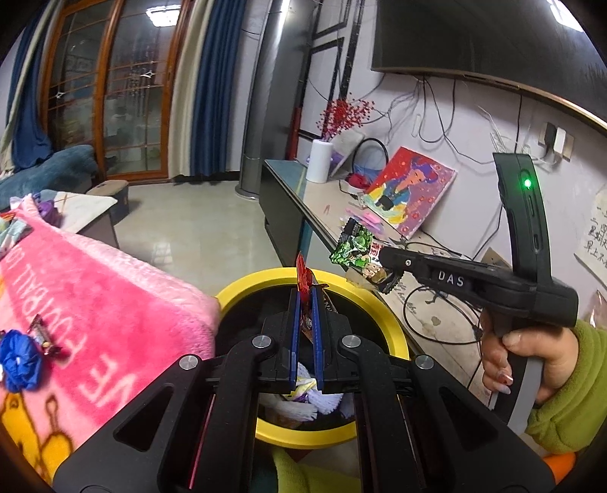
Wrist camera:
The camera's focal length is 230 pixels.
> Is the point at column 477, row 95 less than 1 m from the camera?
yes
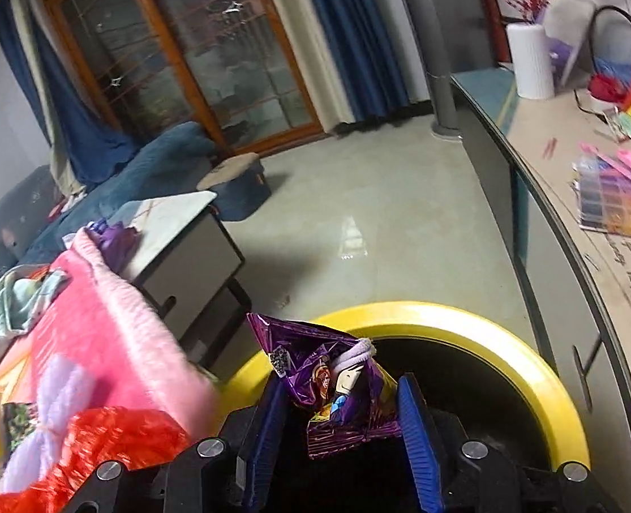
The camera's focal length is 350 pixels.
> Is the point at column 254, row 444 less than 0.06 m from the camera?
no
